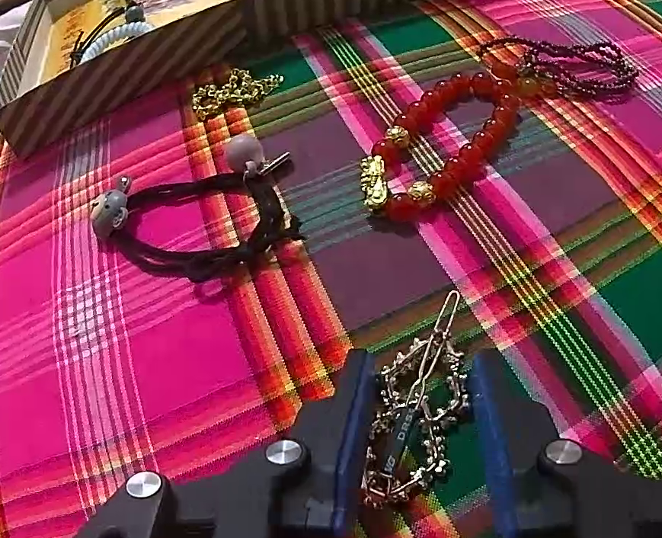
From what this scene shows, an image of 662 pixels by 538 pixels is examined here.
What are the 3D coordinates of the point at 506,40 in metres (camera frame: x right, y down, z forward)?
(0.084, -0.115, 0.202)

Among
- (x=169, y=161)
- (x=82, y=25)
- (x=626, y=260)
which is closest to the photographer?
(x=626, y=260)

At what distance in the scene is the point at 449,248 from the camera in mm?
150

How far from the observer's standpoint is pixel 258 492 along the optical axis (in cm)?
7.3

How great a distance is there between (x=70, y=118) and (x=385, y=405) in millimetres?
213

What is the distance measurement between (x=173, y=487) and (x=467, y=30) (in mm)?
243

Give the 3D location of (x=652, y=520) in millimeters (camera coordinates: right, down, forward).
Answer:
(50, 44, 56)

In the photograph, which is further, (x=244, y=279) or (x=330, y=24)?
(x=330, y=24)

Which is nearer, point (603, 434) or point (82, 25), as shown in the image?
point (603, 434)

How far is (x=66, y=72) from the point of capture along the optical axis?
0.191 m

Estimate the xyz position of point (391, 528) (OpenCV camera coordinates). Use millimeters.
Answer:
(13, 67, 108)

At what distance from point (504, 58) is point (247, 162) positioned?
0.137m

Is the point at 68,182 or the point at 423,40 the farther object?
the point at 423,40

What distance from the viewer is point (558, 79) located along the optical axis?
0.180 metres

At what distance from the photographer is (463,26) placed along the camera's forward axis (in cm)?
22.4

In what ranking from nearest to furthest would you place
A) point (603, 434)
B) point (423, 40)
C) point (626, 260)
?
point (603, 434)
point (626, 260)
point (423, 40)

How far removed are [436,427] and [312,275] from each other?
0.063 m

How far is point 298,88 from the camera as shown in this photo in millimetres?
208

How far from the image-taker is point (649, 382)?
0.372ft

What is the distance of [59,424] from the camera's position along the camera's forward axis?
0.136 m

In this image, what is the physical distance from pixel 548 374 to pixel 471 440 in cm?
3.0

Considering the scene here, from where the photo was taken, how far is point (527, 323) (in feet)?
0.433

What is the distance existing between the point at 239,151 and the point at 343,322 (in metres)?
0.078
